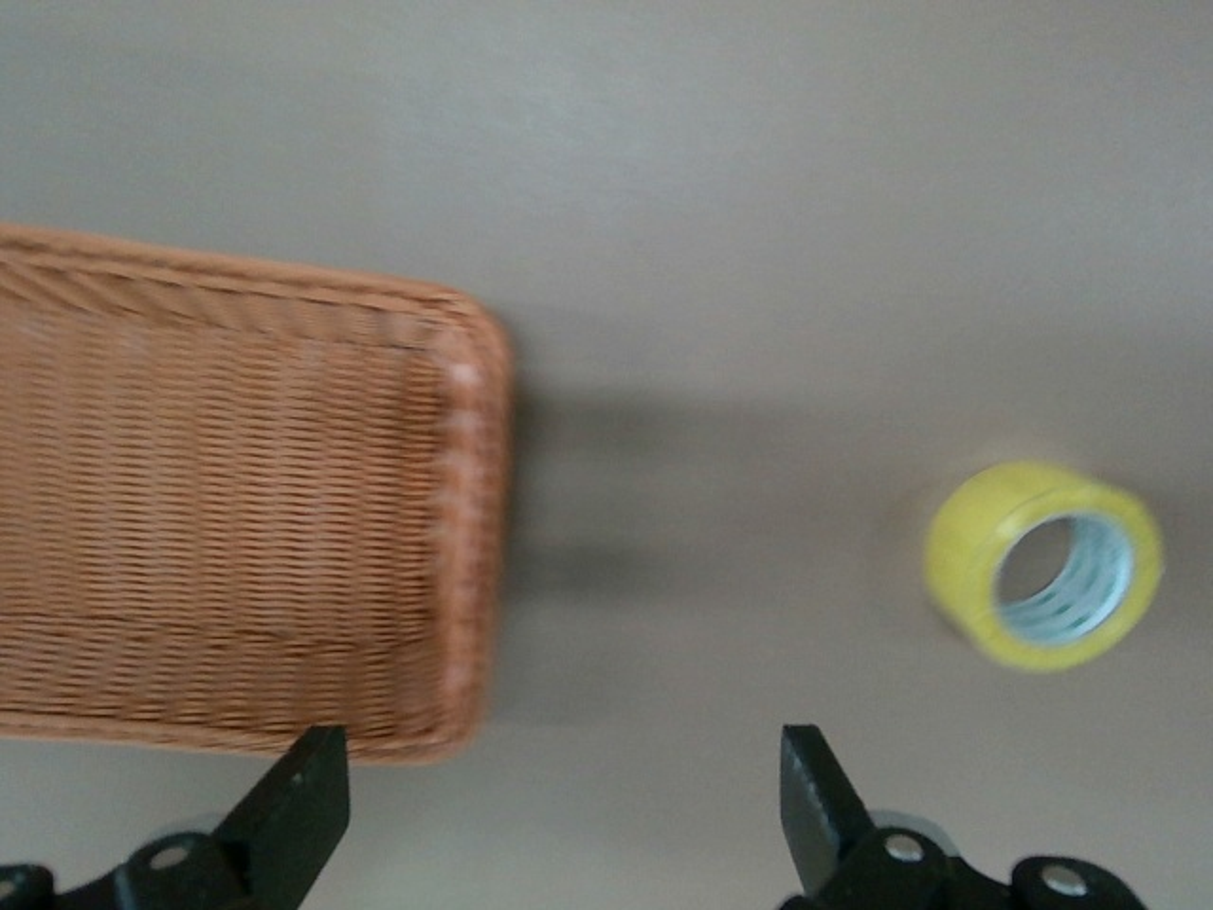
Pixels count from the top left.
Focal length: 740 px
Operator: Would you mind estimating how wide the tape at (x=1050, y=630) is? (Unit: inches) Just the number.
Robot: 4.7
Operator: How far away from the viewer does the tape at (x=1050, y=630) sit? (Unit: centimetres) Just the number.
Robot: 41.8
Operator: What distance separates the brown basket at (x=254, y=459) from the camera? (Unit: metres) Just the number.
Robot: 0.385
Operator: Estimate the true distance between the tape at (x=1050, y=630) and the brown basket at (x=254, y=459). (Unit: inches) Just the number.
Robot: 17.8
